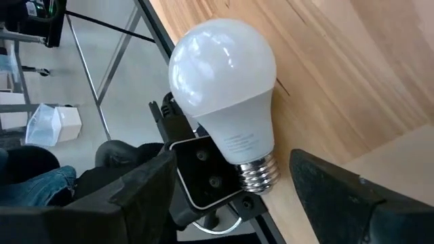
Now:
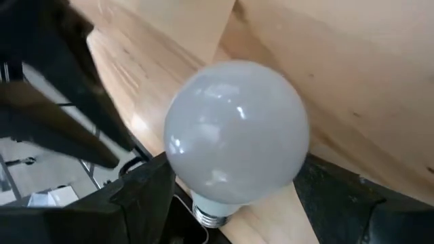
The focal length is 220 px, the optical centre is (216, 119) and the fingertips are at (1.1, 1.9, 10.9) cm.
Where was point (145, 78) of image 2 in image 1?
[225, 6]
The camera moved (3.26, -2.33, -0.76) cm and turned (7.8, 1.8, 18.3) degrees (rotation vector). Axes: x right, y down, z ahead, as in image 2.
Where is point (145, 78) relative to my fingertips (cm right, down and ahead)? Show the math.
Match in image 1: (225, 6)
Lens distortion: small
Corrected for the turn = (225, 6) rotated by (-7.8, -1.8, -18.3) degrees = (189, 45)
Parallax in x = 189 - 145 = 44 px
Pixels from centre = 189 - 216 = -27 px
Depth = (focal length · move right - pixels from centre · move ahead) / parallax = (220 · 3.26 - (-27) · (-0.76)) / 44 = (717.2 - 20.52) / 44 = 696.68 / 44 = 15.8 cm
Right of the camera = (x - centre x) · depth / focal length = (145 - 216) · 15.8 / 220 = -5.1 cm
Down from the camera = (y - centre y) · depth / focal length = (78 - 119) · 15.8 / 220 = -2.9 cm
From the fingertips = (right, down, depth) - fingertips = (-5.1, -2.9, 15.8) - (1.1, 1.9, 10.9) = (-6.2, -4.8, 4.9) cm
Would closing now pinch that exact spot? no
